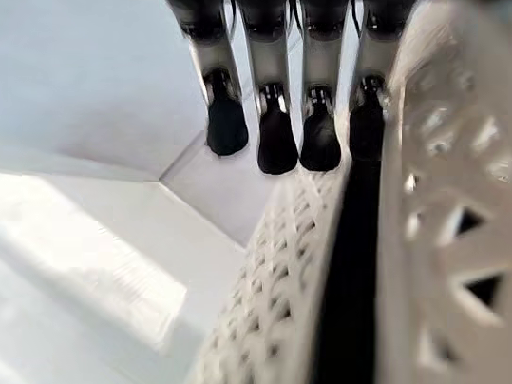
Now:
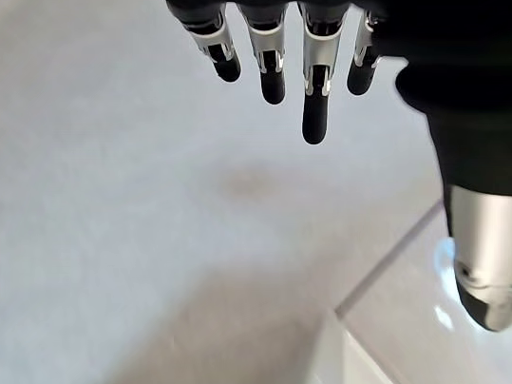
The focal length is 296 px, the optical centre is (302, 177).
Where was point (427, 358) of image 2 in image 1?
[222, 212]
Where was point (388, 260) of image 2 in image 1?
[190, 152]
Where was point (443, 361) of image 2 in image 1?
[232, 212]
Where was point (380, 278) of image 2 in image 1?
[185, 166]
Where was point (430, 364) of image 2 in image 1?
[224, 215]
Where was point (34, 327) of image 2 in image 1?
out of view
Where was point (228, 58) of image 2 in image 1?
on the gripper
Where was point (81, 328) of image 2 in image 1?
out of view
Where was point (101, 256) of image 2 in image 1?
out of view
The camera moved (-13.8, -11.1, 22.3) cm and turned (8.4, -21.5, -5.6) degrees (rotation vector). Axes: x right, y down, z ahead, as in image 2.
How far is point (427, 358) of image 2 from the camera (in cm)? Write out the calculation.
In image 1: (222, 212)
Lens distortion: small
Without the rotation = (222, 212) rotated by (-8.4, 21.5, 5.6) degrees = (329, 253)
Disparity in y = 253 - 358 = -105 px
Pixels from centre = 253 - 177 = 76 px
Depth = (focal length × move down - pixels from centre × move ahead) / disparity = (296 × (-11.1) - 76 × 22.3) / (-105) = (-3285.6 - 1694.8) / (-105) = -4980.4 / (-105) = 47.4 cm
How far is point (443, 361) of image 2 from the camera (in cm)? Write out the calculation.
In image 1: (232, 212)
Lens distortion: small
Without the rotation = (232, 212) rotated by (-8.4, 21.5, 5.6) degrees = (339, 255)
Disparity in y = 255 - 361 = -106 px
Pixels from centre = 255 - 177 = 78 px
Depth = (focal length × move down - pixels from centre × move ahead) / disparity = (296 × (-11.1) - 78 × 22.3) / (-106) = (-3285.6 - 1739.4) / (-106) = -5025 / (-106) = 47.4 cm
